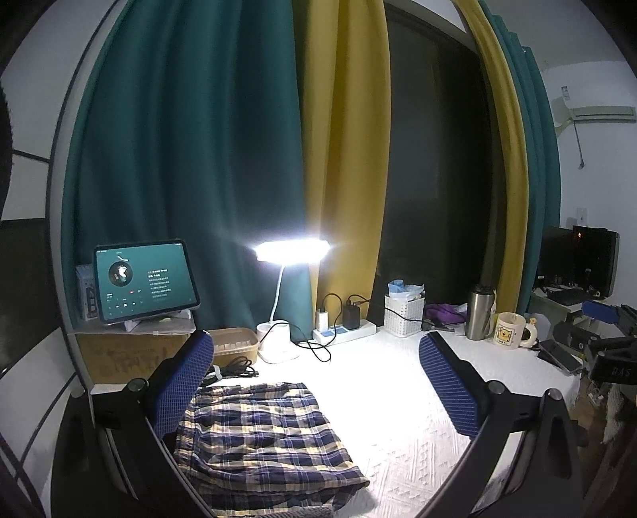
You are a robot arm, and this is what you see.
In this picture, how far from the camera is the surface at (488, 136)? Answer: 71.9 cm.
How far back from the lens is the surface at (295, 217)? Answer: 56.0 cm.
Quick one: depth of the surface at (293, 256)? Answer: 52.0 cm.
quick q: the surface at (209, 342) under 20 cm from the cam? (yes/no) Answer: Yes.
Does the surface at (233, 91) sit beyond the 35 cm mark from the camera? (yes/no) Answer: Yes.
